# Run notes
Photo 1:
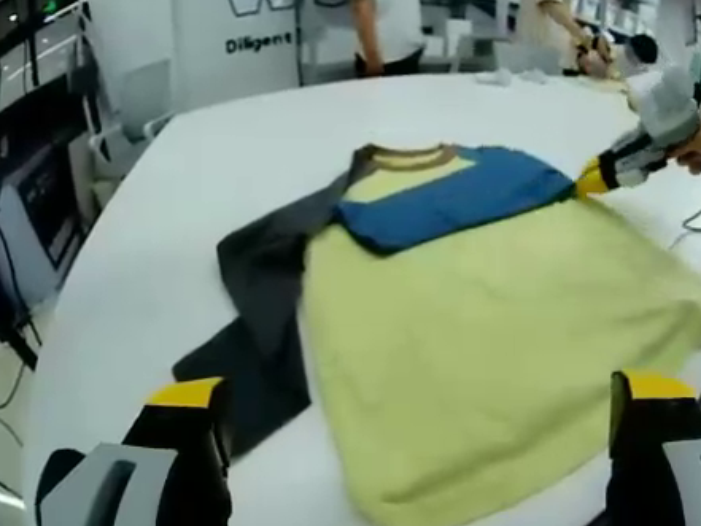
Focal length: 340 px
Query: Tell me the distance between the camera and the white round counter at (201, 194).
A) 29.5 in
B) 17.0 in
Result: B)
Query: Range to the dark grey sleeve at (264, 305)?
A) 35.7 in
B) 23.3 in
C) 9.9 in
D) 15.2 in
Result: C)
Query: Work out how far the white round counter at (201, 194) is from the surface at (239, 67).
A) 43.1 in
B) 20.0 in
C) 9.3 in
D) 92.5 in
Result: D)
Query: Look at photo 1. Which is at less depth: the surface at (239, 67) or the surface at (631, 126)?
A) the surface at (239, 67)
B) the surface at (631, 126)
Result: B)
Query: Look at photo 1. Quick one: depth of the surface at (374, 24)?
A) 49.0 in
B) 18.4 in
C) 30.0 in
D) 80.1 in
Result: A)
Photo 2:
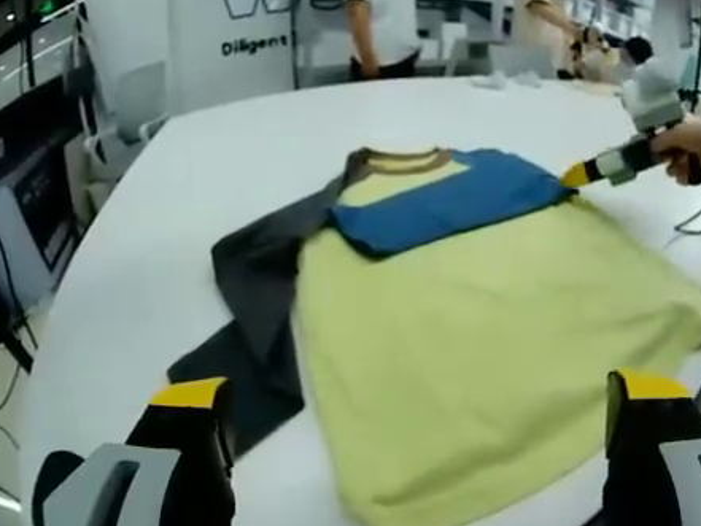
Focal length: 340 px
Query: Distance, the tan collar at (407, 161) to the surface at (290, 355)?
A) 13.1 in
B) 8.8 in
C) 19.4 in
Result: A)
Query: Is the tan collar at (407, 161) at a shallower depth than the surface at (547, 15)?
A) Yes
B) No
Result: A)
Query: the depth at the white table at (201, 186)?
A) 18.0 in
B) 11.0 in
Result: A)
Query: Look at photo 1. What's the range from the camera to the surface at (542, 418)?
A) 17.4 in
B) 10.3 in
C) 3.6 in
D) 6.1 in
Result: D)
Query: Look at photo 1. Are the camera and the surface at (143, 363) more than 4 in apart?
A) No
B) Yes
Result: B)
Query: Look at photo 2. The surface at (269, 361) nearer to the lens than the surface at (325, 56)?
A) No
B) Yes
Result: B)
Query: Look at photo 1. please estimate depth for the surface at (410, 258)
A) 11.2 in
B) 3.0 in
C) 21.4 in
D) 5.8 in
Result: A)
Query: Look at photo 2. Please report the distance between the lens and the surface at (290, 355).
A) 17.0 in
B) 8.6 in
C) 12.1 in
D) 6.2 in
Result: B)
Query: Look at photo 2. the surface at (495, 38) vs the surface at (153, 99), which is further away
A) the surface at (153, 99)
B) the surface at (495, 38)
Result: B)
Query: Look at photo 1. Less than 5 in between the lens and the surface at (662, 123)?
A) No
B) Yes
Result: A)
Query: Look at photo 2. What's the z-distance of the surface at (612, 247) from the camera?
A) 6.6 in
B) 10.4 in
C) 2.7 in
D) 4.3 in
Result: B)
